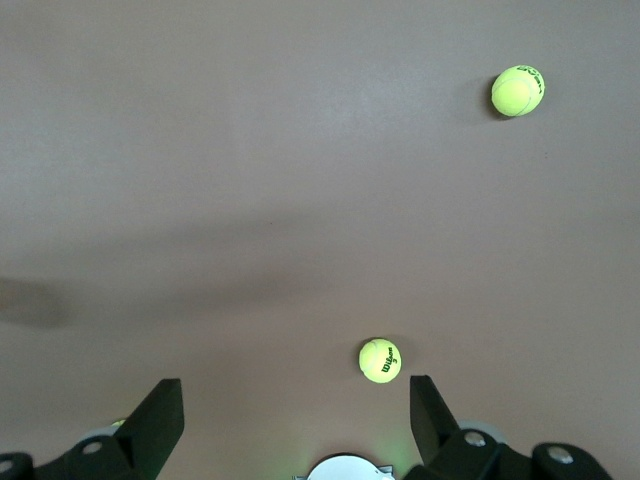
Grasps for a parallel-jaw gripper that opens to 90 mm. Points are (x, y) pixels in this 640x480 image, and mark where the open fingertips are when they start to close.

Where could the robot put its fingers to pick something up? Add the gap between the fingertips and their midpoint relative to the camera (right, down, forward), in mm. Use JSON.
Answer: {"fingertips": [[508, 61], [519, 122]], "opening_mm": 86, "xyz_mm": [274, -213, 549]}

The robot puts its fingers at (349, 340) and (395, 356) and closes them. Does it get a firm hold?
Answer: No

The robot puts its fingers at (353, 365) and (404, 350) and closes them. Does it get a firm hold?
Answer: Yes

